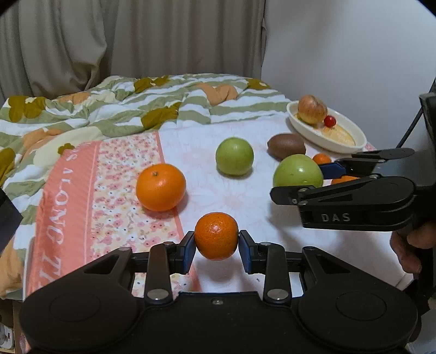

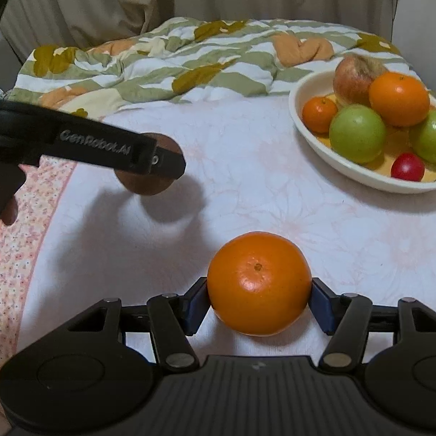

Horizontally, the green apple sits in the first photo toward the right.
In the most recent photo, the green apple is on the right.
